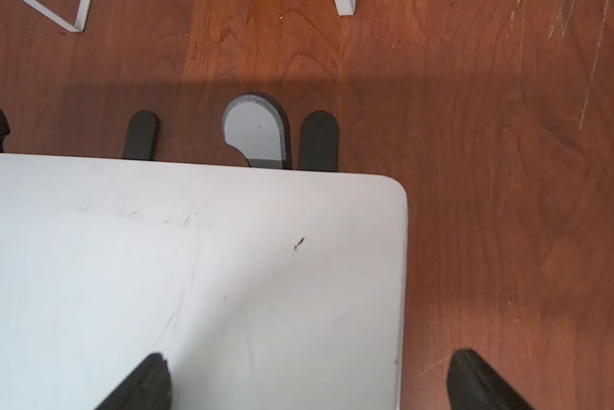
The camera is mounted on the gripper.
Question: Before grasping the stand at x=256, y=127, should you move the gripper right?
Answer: no

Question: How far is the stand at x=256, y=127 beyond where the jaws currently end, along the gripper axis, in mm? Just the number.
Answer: 89

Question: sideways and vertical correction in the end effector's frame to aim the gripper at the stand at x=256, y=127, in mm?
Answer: left: 28; up: 32

